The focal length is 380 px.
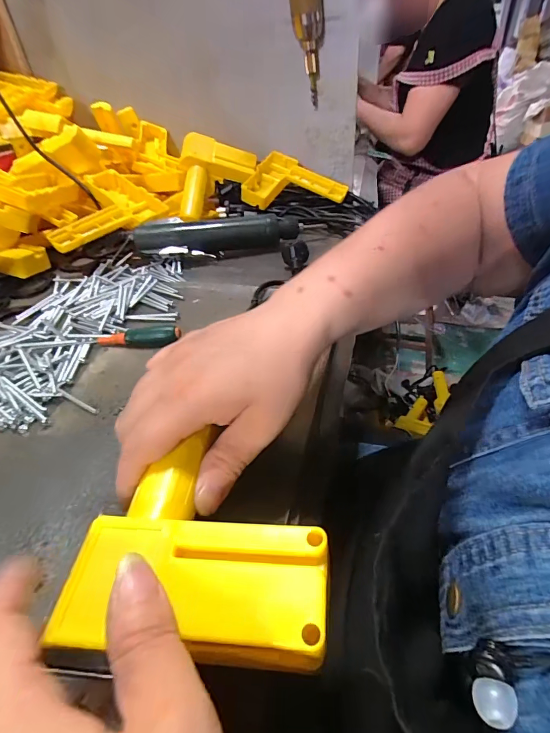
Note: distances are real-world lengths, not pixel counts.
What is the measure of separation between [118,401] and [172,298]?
164mm

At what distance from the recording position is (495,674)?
0.379 ft

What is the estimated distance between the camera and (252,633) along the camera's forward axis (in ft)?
0.452

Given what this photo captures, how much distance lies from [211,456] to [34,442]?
0.161 metres

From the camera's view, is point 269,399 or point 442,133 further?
point 442,133

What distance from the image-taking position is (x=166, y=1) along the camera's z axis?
690 millimetres

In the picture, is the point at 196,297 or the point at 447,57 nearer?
the point at 196,297

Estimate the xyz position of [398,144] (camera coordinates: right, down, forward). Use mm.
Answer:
(361, -651, 1075)

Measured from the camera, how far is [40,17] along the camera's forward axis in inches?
23.94

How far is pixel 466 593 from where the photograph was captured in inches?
5.78

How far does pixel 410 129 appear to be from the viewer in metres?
1.017

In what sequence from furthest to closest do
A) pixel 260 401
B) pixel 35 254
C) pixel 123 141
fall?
pixel 123 141 → pixel 35 254 → pixel 260 401

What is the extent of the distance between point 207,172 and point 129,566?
0.584 metres

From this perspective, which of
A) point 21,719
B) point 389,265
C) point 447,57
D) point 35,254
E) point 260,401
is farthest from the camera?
point 447,57

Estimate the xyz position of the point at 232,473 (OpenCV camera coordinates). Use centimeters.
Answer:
(-2.3, 5.7, 20.4)

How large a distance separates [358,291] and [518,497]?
13.1 centimetres

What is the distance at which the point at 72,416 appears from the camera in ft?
0.982

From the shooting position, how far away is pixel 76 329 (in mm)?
392

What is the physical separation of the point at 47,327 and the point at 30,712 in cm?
35.6

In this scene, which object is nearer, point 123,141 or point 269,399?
point 269,399

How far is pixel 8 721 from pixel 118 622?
0.108 ft

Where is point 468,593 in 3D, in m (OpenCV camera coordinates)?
(0.075, 0.088, 0.146)

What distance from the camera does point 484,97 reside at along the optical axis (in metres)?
0.997
